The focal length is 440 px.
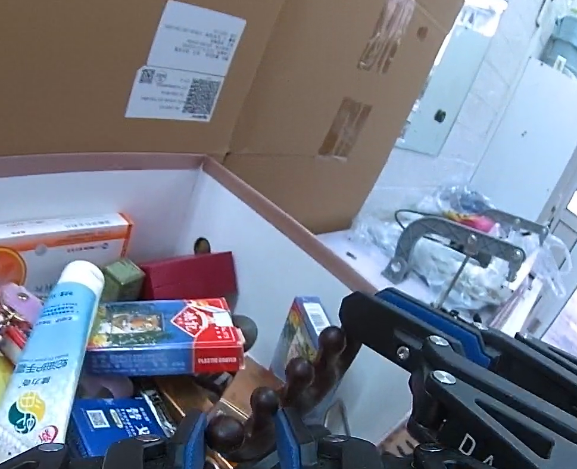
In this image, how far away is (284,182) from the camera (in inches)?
19.47

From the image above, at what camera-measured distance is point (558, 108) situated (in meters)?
0.917

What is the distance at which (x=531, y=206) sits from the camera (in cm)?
99.6

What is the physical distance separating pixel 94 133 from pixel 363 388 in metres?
0.254

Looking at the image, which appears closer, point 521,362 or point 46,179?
point 521,362

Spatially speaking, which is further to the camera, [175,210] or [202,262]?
[175,210]

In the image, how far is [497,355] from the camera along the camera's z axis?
155mm

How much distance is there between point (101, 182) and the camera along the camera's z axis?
1.020ft

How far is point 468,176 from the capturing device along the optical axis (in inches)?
41.66

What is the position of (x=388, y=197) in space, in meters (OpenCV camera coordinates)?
(0.177, -0.068, 0.778)

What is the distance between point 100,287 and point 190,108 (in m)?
0.165

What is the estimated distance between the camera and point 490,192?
3.469 feet

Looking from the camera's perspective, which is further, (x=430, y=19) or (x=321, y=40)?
(x=430, y=19)

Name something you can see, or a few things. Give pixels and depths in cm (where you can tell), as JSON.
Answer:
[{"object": "orange medicine box", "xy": [58, 250], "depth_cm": 29.1}, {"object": "playing-card pack", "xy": [165, 342], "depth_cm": 23.0}, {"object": "red box", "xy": [189, 274], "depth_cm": 31.9}, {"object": "white-blue tube", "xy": [52, 354], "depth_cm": 19.0}, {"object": "pink-rimmed white box", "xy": [2, 170], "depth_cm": 24.5}, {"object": "dark brown wooden hand-shaped massager", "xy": [290, 390]}]

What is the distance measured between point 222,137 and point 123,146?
0.097m

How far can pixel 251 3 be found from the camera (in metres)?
0.315

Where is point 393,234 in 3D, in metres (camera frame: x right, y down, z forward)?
(0.157, -0.003, 0.656)

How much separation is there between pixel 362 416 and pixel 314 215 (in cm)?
34.4
